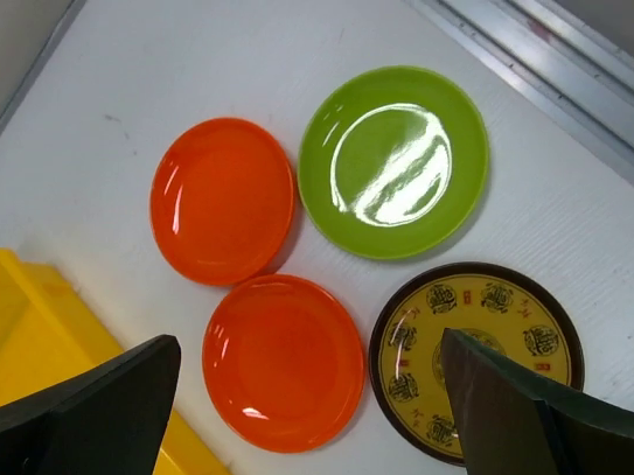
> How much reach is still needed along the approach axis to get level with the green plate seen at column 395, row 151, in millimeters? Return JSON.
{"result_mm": 237}
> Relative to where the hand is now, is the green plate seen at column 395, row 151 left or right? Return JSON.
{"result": "right"}
